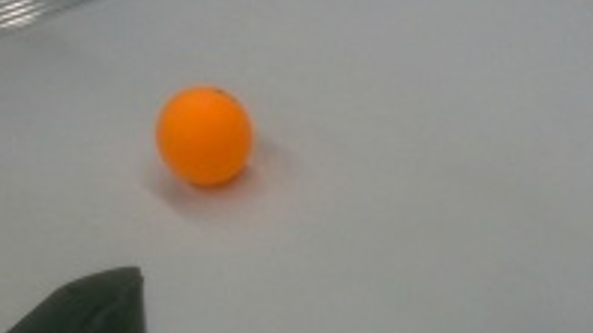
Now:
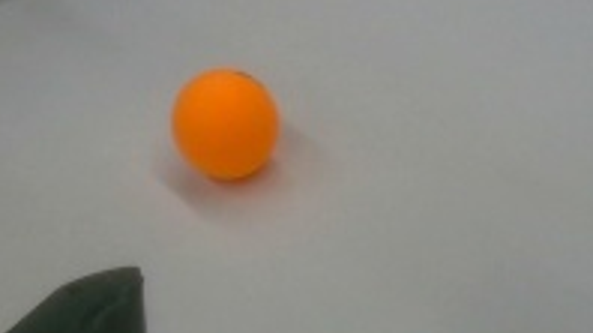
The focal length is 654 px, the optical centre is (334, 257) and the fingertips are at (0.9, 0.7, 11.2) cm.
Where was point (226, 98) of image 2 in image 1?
[205, 113]
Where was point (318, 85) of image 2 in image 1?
[292, 102]
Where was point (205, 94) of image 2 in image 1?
[185, 110]
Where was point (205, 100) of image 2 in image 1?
[185, 115]
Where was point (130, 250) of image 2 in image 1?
[123, 253]
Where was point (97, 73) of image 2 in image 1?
[89, 97]
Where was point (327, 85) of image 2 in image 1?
[301, 101]
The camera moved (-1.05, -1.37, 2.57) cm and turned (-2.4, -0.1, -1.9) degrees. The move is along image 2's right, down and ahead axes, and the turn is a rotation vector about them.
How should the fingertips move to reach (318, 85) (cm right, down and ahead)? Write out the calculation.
Same point in image 1: (292, 102)
Lens distortion: small
Without the rotation = (292, 102) rotated by (2.4, 0.1, 1.9) degrees = (298, 71)
Disparity in x = 298 - 318 = -20 px
Pixels from centre = 298 - 334 = -36 px
Depth = (focal length · move right - pixels from centre · move ahead) / disparity = (654 · (-1.05) - (-36) · 2.57) / (-20) = (-686.7 - (-92.52)) / (-20) = -594.18 / (-20) = 29.7 cm
Right of the camera = (x - centre x) · depth / focal length = (318 - 334) · 29.7 / 654 = -0.7 cm
Down from the camera = (y - centre y) · depth / focal length = (85 - 257) · 29.7 / 654 = -7.8 cm
From the fingertips = (right, down, depth) - fingertips = (-0.7, -7.8, 29.7) - (0.9, 0.7, 11.2) = (-1.6, -8.5, 18.5) cm
Would the fingertips close on that exact spot? no
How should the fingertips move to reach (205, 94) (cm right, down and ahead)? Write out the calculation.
Same point in image 1: (185, 110)
Lens distortion: small
Without the rotation = (185, 110) rotated by (2.4, 0.1, 1.9) degrees = (190, 76)
Disparity in y = 76 - 94 = -18 px
Pixels from centre = 76 - 257 = -181 px
Depth = (focal length · move down - pixels from centre · move ahead) / disparity = (654 · (-1.37) - (-181) · 2.57) / (-18) = (-895.98 - (-465.17)) / (-18) = -430.81 / (-18) = 23.9 cm
Right of the camera = (x - centre x) · depth / focal length = (205 - 334) · 23.9 / 654 = -4.7 cm
Down from the camera = (y - centre y) · depth / focal length = (94 - 257) · 23.9 / 654 = -6.0 cm
From the fingertips = (right, down, depth) - fingertips = (-4.7, -6.0, 23.9) - (0.9, 0.7, 11.2) = (-5.6, -6.7, 12.7) cm
Would the fingertips close on that exact spot? no
